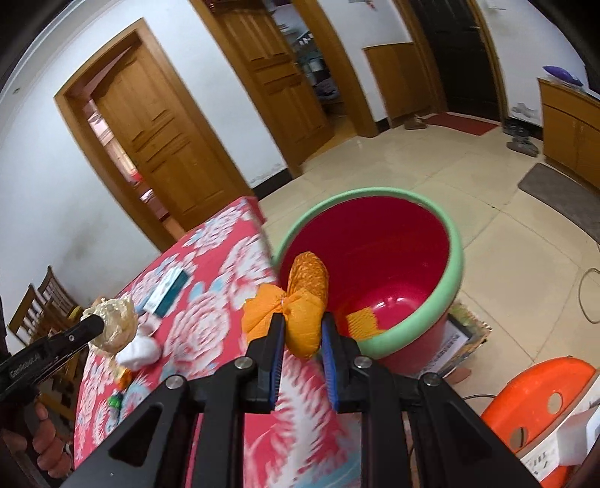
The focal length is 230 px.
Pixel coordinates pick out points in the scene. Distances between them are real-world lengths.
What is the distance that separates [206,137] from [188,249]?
4.880ft

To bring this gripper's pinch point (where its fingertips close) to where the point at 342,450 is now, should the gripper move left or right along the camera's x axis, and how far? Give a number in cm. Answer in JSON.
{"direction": "right", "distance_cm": 2.5}

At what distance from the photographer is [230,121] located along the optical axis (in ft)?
4.753

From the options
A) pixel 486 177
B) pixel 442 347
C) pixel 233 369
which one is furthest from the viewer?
pixel 486 177

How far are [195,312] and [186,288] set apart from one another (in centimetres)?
7.3

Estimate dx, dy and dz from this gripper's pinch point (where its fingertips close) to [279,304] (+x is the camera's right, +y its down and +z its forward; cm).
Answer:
(-1.3, -1.2, -0.1)

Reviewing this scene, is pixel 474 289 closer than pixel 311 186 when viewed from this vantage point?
Yes

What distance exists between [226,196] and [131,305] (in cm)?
199.3

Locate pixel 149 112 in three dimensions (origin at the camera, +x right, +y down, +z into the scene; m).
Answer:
(-1.312, -1.286, 1.346)

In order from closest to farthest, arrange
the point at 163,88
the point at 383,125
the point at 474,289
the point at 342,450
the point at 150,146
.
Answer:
the point at 342,450, the point at 474,289, the point at 163,88, the point at 150,146, the point at 383,125

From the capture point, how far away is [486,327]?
1.033ft

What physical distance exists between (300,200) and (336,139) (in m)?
1.207

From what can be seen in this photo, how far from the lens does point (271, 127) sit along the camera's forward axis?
5.225 ft

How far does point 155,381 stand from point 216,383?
0.236 metres

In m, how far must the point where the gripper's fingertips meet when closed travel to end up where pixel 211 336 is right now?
0.148

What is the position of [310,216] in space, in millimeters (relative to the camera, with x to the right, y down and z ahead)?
(15, -68, 345)

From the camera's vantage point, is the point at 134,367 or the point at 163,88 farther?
the point at 163,88

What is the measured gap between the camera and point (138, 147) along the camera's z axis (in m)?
1.547

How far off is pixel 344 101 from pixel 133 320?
2.440 m

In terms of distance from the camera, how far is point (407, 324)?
6.38 inches

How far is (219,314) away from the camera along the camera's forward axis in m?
0.249

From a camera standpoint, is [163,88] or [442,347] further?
[163,88]

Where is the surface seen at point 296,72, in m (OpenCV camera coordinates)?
(-0.043, -1.948, 1.793)

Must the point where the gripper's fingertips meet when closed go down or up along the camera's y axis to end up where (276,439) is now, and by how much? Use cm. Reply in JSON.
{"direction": "down", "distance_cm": 9.1}

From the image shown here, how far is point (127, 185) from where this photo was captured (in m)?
1.474

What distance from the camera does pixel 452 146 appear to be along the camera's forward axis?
128.0 cm

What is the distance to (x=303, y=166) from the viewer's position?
202.5 centimetres
